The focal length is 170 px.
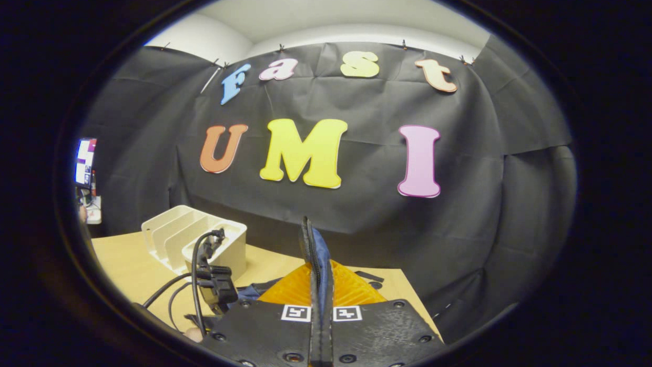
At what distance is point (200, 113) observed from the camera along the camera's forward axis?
0.742m

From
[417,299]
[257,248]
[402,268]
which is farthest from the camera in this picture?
[257,248]

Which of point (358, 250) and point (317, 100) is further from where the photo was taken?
point (317, 100)

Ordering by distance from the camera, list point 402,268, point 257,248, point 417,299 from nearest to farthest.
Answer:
point 417,299
point 402,268
point 257,248

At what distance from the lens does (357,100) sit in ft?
2.167

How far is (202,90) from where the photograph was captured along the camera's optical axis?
0.729 m

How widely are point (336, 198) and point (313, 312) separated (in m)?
0.574

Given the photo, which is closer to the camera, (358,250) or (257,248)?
(358,250)

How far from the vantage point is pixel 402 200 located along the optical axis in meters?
0.559

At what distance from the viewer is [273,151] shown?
727 mm

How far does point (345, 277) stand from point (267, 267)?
1.907 feet

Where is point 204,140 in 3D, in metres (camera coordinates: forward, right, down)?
(0.764, -0.672, -0.291)

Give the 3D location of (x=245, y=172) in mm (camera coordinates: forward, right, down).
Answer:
(754, -375, -67)

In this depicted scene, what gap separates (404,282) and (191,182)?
117.8 cm

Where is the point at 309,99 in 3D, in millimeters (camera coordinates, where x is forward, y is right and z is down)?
(712, -71, -441)

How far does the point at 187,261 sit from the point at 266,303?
0.404 meters

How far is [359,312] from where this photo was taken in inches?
2.22

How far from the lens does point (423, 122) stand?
56.6cm

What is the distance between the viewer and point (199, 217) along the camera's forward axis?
486 mm

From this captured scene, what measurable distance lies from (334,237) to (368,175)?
28.6cm

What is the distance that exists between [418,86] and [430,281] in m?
0.957

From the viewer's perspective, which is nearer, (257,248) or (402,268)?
(402,268)

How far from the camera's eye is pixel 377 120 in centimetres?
62.7
